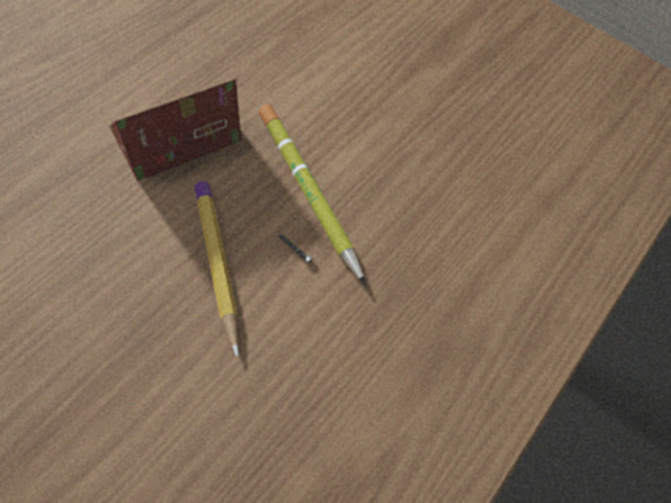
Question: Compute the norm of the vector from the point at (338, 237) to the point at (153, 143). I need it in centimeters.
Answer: 11 centimeters

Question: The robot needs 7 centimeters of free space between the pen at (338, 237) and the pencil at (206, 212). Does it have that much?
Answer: No

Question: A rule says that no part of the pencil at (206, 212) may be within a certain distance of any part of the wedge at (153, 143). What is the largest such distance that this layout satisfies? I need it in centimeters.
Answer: 2 centimeters

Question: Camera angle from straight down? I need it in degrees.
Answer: 28 deg

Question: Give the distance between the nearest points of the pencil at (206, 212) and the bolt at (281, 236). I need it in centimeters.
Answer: 3 centimeters

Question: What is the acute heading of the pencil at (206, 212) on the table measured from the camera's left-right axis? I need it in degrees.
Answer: 74 deg

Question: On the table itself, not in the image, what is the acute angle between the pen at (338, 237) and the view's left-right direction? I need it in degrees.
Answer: 63 deg

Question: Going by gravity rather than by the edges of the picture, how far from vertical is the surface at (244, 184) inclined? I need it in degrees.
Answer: 90 deg

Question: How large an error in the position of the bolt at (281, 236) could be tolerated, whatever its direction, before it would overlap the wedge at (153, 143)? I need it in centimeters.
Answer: 7 centimeters

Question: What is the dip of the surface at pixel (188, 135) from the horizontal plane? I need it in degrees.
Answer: 90 deg

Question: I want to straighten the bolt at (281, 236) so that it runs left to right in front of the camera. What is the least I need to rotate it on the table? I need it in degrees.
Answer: 42 deg

